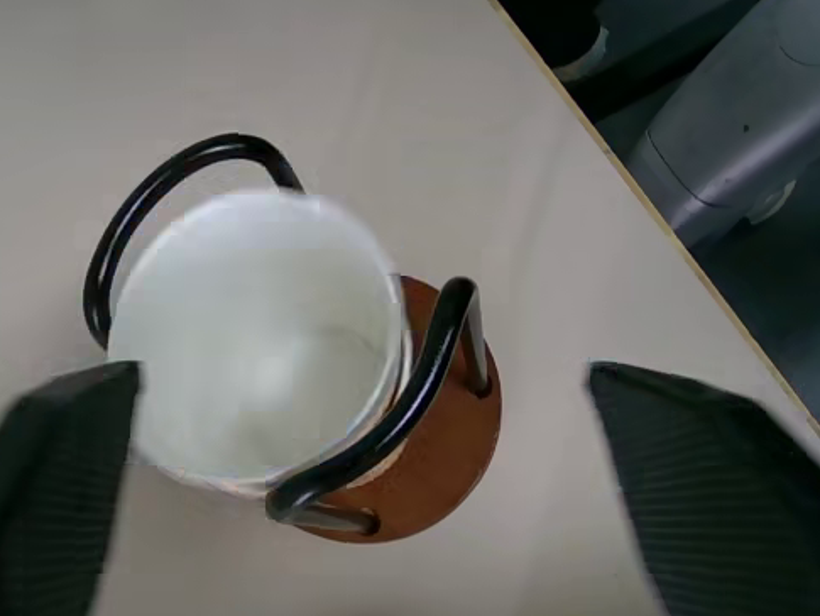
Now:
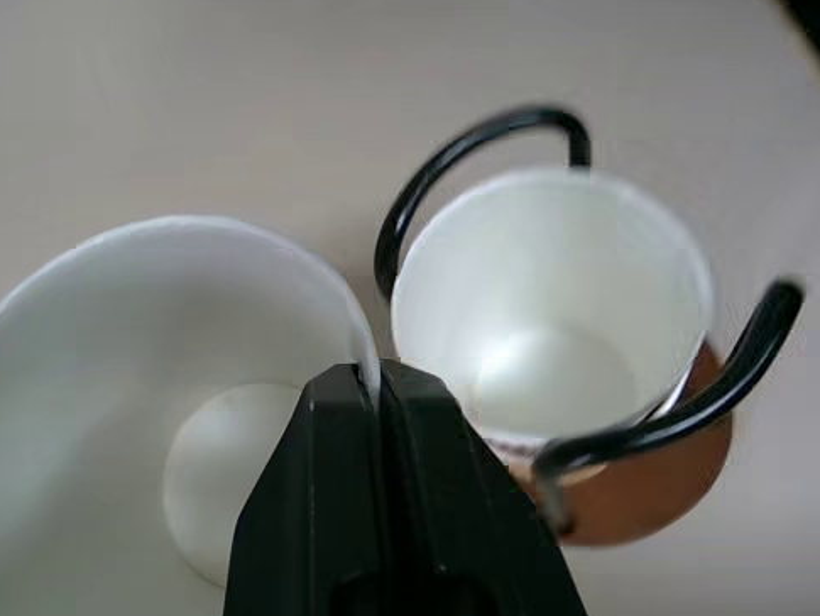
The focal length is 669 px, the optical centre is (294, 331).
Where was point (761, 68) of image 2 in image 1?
[476, 49]
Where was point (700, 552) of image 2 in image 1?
[492, 521]
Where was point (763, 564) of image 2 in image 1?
[545, 519]
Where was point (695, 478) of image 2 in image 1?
[475, 452]
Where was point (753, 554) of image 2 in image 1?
[536, 511]
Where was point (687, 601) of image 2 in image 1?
[488, 570]
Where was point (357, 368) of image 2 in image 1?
on the gripper
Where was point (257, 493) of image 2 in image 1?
on the gripper
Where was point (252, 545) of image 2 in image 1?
on the gripper
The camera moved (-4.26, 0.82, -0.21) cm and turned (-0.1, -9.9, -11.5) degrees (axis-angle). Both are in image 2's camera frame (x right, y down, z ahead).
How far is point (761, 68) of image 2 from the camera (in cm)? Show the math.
Match in image 1: (476, 49)
Lens distortion: too large to triangulate
Estimated depth: about 27.3 cm
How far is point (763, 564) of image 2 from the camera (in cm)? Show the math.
Match in image 1: (545, 519)
Lens distortion: too large to triangulate
Estimated depth: about 21.3 cm
